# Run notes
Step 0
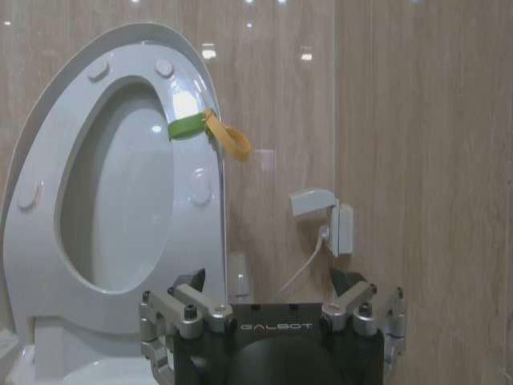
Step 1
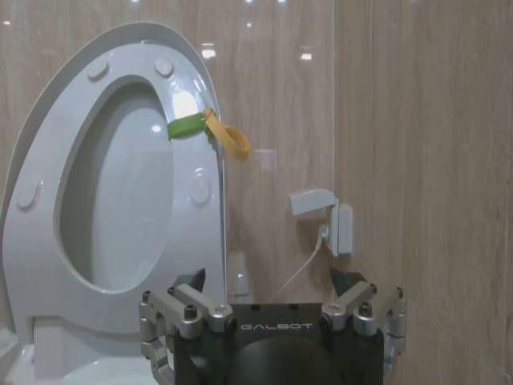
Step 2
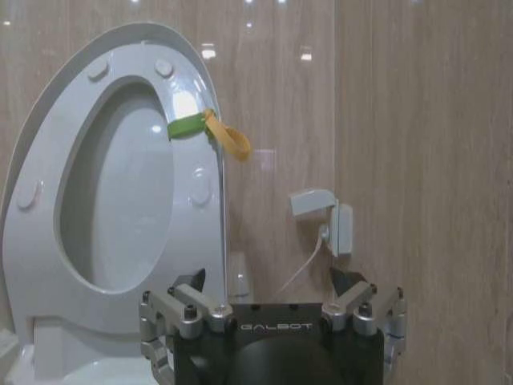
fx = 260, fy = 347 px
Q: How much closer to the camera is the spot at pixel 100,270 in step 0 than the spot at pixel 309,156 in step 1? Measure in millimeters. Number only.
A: 325
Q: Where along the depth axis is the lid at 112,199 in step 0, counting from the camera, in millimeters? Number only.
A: 507
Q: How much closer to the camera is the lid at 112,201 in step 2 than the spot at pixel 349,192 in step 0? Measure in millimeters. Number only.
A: 166
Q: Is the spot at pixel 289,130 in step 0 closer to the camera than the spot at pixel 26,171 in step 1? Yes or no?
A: No
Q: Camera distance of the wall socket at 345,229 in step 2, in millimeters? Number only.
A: 643
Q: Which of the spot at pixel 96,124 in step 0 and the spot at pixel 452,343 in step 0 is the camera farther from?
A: spot at pixel 96,124 in step 0
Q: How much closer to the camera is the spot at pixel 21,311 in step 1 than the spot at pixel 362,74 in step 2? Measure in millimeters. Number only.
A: 167
